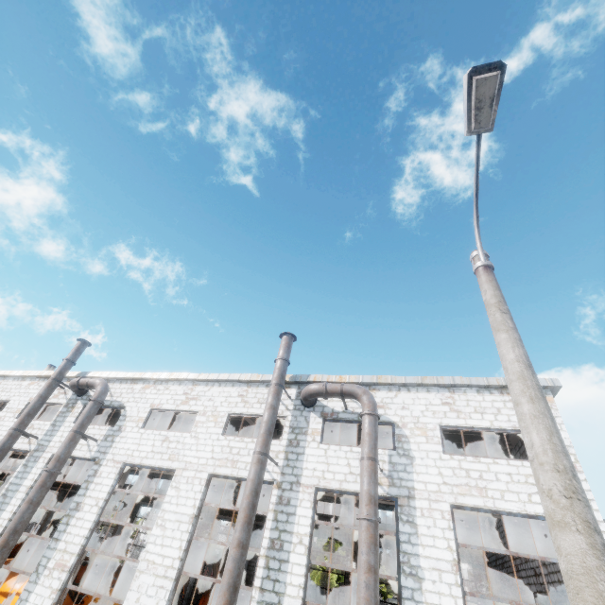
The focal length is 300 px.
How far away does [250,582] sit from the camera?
78.9 ft

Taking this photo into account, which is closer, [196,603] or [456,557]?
[456,557]

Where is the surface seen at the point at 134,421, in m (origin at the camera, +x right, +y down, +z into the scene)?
(-8.38, 5.93, 15.11)

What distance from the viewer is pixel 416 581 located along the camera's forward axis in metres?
8.75

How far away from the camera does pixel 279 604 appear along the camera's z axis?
918cm

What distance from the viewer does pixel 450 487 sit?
10039 mm

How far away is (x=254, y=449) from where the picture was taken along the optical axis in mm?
11375

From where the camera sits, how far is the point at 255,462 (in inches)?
432

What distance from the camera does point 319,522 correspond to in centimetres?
1045

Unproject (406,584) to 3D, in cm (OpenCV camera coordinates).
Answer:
(300, 818, 877)

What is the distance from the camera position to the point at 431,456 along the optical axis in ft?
35.4

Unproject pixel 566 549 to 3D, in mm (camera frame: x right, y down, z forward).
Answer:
(2178, 2038, 2494)

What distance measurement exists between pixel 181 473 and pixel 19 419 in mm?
9887

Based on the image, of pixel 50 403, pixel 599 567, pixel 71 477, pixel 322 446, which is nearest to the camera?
pixel 599 567

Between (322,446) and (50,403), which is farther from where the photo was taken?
(50,403)

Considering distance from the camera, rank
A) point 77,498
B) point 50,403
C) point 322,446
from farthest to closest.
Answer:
point 50,403, point 77,498, point 322,446

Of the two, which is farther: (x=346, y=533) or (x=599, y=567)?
(x=346, y=533)

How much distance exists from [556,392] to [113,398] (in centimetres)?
2052

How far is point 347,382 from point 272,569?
6876mm

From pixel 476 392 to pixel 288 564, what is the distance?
9027 mm

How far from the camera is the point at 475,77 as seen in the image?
4.21 m

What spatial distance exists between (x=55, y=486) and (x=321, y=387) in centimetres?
3869

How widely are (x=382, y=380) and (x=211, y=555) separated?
1709 inches
